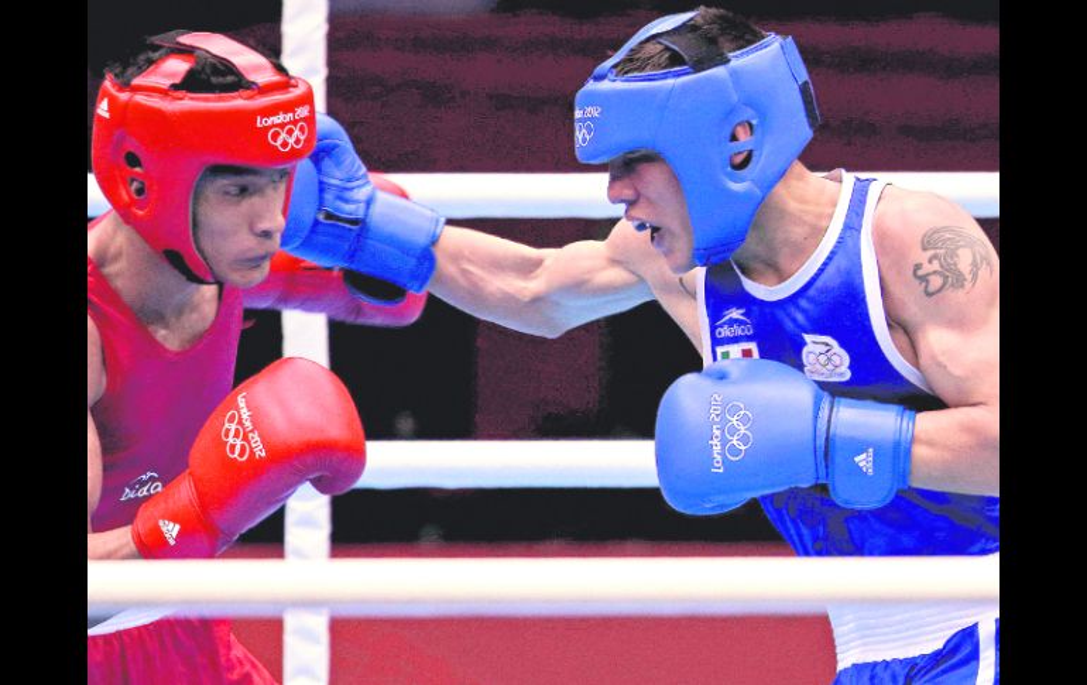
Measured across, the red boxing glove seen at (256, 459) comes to 0.12 m.
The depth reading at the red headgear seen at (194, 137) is 2.29 m.
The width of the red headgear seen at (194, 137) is 0.22 m.
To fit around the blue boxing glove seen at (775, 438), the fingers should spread 0.13 m.
